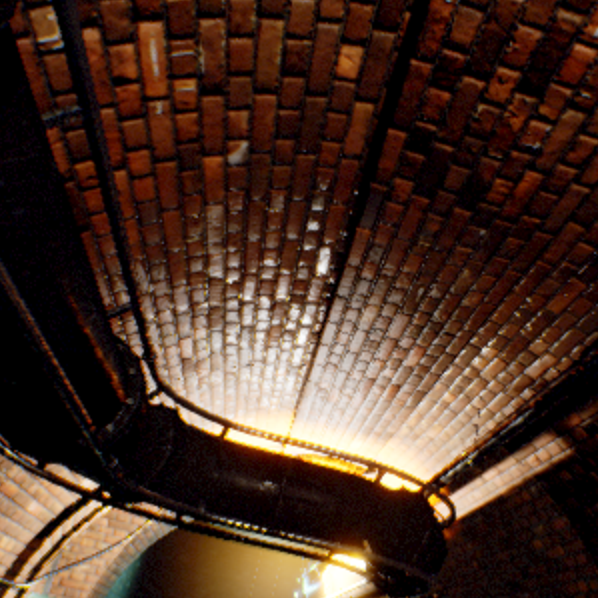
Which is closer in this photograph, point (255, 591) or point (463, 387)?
point (463, 387)

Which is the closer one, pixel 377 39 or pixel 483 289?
pixel 377 39

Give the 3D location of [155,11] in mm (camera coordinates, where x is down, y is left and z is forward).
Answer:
(-839, 405, 2015)

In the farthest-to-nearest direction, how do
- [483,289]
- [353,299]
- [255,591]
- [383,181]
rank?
[255,591]
[353,299]
[483,289]
[383,181]

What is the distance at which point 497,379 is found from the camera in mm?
3914

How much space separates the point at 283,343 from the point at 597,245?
2.19m

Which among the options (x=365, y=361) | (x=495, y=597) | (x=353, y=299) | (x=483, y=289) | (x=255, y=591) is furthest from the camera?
(x=255, y=591)

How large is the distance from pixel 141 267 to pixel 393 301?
4.17 ft

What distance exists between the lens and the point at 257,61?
225 centimetres

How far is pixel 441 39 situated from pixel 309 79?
52 centimetres

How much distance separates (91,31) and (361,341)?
2.34 metres

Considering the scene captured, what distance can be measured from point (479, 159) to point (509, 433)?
1.71 meters

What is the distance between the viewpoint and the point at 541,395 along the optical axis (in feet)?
9.88

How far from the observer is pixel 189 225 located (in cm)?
298

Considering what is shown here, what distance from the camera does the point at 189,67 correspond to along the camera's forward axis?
2222mm

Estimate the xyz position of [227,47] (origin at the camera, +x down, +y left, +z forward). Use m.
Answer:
(-0.81, 0.22, 2.18)

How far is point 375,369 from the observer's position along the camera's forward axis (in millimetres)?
4140

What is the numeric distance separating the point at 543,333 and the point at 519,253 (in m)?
0.76

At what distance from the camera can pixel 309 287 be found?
11.9ft

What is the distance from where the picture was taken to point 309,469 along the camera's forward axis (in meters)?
3.61

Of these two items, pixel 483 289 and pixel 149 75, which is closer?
pixel 149 75

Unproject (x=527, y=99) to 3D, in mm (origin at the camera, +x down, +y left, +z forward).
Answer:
(-660, -770, 2104)

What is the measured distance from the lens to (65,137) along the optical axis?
7.56 ft
